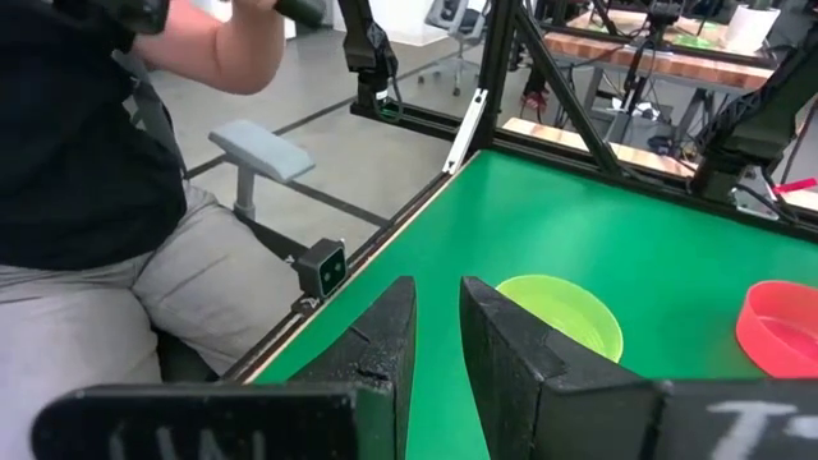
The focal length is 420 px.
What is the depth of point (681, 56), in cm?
171.0
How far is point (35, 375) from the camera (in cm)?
42.5
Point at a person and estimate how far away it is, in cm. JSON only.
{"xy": [101, 192], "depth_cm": 46.1}
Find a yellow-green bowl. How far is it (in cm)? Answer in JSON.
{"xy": [563, 313], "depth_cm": 42.5}
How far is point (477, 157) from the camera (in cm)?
76.9
